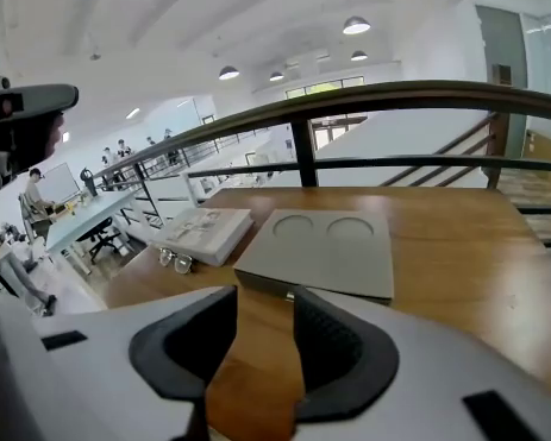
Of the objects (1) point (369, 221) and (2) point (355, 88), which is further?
(2) point (355, 88)

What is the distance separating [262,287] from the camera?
298 millimetres

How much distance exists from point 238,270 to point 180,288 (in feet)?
0.538

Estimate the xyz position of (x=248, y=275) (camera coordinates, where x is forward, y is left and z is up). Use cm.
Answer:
(29.5, 4.5, -9.2)

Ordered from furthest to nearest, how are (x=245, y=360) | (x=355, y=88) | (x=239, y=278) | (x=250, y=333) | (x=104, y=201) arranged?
(x=104, y=201) > (x=355, y=88) > (x=239, y=278) > (x=250, y=333) > (x=245, y=360)

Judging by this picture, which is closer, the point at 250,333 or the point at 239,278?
the point at 250,333

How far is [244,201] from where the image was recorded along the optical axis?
0.634 meters

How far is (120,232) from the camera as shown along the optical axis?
208.3 cm

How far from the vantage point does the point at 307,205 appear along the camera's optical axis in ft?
1.695

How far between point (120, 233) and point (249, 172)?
2.551m

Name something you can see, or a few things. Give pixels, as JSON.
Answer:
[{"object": "tiny drawer handle", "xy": [289, 295]}]

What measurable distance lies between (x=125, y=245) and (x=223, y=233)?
263.1cm

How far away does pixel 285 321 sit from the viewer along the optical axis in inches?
10.20

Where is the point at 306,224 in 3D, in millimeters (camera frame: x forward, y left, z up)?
(361, -63, -8)

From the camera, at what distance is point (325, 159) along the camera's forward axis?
2.029 ft

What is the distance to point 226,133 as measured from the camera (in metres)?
0.675

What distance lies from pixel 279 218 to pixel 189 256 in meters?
0.230

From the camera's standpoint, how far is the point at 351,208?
45.0 cm
